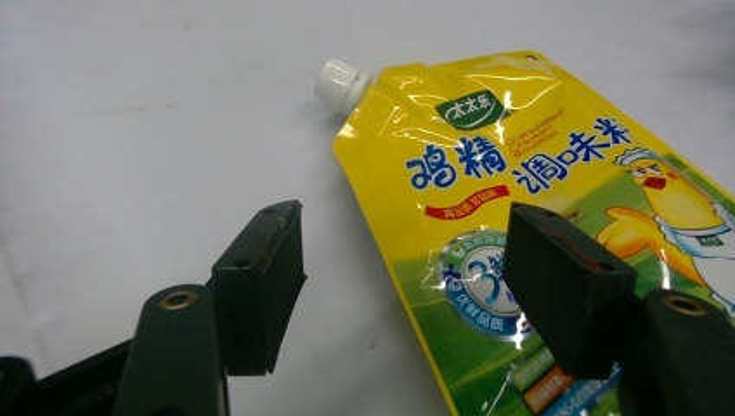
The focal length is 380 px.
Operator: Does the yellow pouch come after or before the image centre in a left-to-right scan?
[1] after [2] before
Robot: 1
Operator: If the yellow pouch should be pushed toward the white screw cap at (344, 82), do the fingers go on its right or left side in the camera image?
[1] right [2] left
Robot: 1
